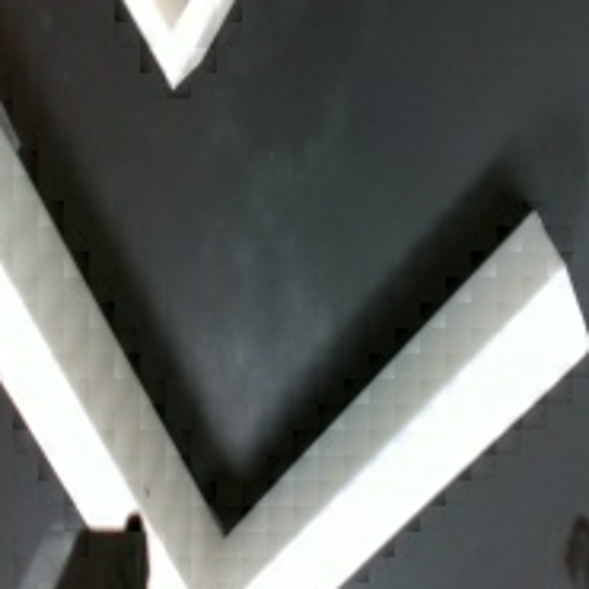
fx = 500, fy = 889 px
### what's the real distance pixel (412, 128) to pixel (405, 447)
roughly 6.4 cm

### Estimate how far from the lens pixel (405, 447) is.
roughly 17.4 cm

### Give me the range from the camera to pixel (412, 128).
roughly 17.8 cm

